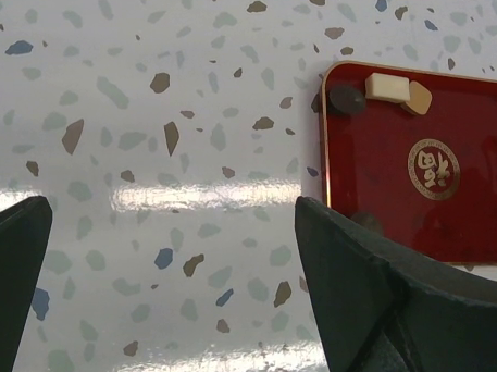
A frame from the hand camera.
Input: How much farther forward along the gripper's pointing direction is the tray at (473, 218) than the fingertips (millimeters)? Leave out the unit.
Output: 113
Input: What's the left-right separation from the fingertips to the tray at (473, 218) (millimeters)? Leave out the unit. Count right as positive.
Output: +260
